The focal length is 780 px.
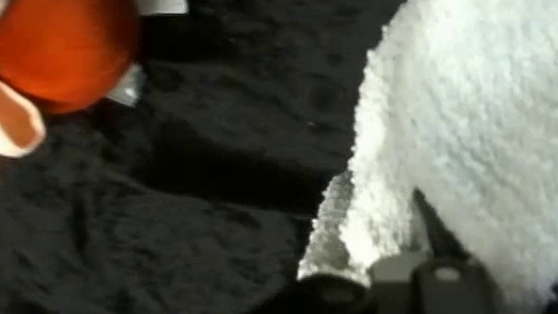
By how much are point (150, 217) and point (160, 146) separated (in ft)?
0.170

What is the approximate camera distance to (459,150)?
0.136 metres

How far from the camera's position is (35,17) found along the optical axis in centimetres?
24.9

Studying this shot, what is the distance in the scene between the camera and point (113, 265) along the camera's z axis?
0.443 m

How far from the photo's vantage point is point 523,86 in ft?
0.433

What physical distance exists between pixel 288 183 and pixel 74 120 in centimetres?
10.8

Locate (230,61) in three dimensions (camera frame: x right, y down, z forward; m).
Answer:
(-0.019, -0.039, 0.318)

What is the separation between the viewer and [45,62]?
25.9 centimetres

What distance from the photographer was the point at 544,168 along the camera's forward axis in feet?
0.424

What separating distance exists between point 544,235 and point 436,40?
3.9 centimetres

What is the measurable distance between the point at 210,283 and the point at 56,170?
99 millimetres

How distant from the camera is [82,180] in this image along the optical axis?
40.4 centimetres

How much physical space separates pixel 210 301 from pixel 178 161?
9.9 cm

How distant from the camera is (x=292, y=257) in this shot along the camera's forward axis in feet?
1.251

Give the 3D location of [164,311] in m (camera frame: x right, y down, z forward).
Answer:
(-0.065, 0.088, 0.453)

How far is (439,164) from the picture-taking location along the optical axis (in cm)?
13.7

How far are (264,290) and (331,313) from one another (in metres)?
0.294

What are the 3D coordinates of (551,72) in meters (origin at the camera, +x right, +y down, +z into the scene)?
(0.046, -0.014, 0.131)
